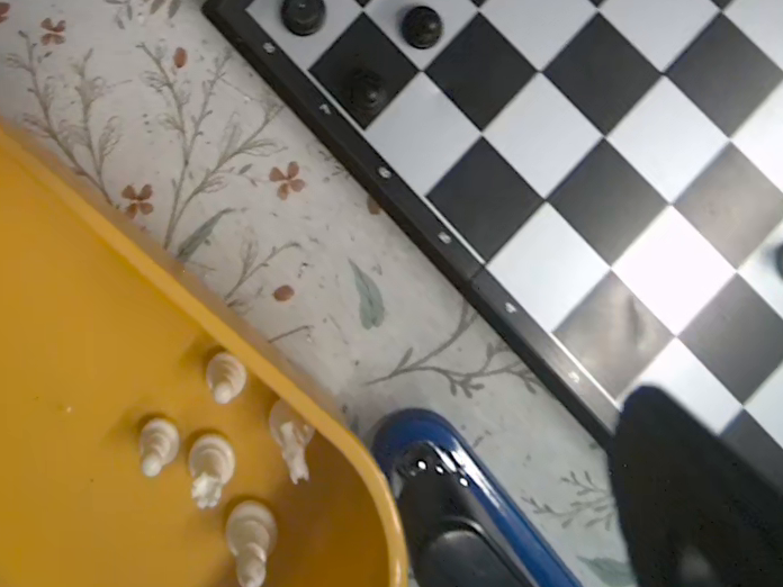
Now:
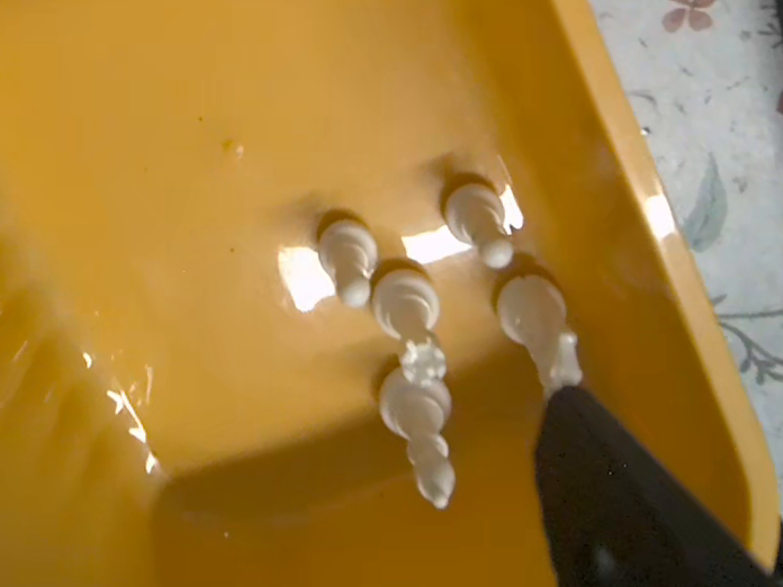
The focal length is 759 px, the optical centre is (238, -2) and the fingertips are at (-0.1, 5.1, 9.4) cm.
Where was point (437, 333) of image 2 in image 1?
[239, 470]
